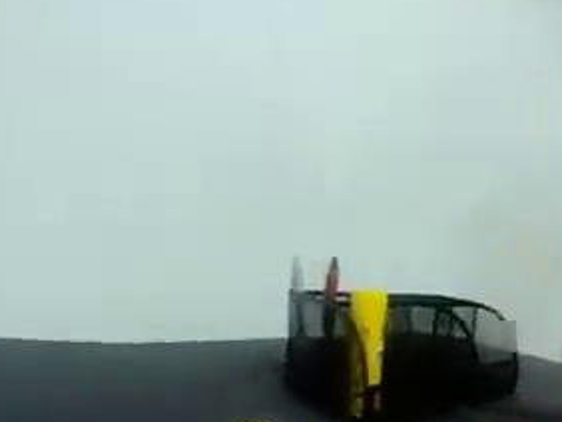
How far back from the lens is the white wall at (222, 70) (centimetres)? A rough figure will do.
64 cm
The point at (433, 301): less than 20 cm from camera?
no
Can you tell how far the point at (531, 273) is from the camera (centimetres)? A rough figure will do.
93 cm
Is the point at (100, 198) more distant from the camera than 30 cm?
yes
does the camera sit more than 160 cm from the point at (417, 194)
no
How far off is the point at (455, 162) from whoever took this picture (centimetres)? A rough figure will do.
83 cm
